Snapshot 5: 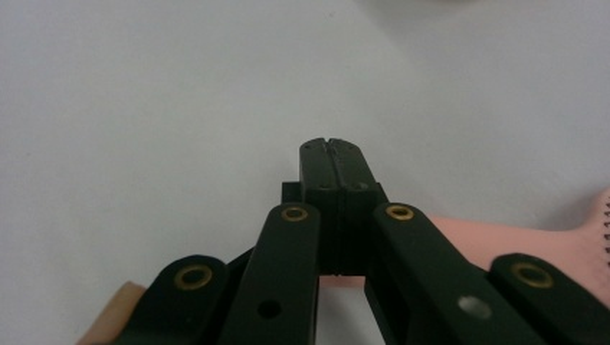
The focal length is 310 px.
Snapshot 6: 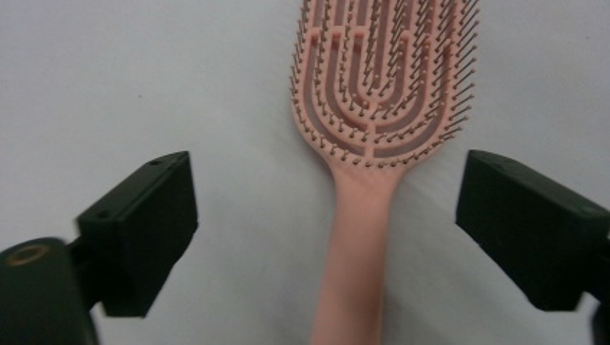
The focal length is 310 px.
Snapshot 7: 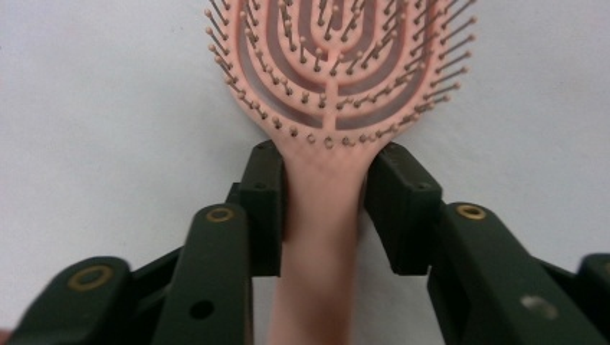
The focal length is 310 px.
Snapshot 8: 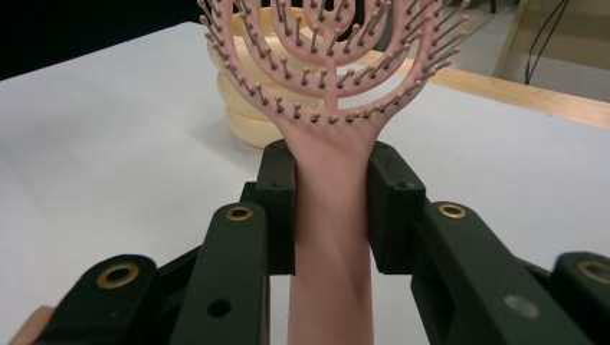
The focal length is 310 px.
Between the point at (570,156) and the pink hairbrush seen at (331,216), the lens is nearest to the pink hairbrush seen at (331,216).
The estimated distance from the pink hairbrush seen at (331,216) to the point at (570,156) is 28.1 centimeters.
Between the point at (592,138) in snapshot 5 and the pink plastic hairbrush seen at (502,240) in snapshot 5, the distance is 8.2 centimeters.
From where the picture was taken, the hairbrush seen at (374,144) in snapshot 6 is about 12.9 centimeters away.
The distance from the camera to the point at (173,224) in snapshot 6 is 8.2 centimeters.
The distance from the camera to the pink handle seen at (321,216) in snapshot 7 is 8.7 centimeters.
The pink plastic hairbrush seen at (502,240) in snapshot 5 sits 10.7 centimeters from the camera.
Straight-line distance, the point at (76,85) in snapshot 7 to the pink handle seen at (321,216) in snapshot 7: 9.4 centimeters.
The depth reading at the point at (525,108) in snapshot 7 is 10.6 centimeters.
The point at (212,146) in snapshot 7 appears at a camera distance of 10.8 centimeters.
